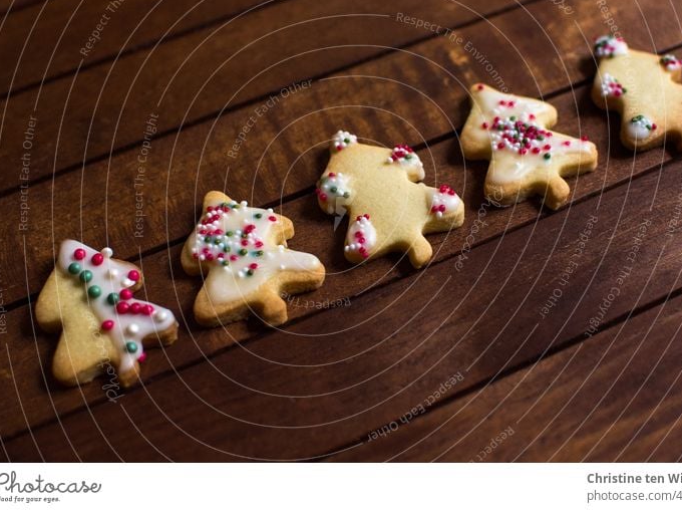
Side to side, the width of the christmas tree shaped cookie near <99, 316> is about 5.4 cm.
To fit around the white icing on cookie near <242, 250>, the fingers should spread 3.5 cm.
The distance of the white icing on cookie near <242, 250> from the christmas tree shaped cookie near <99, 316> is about 5.5 cm.
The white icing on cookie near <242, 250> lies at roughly 45.3 cm from the camera.
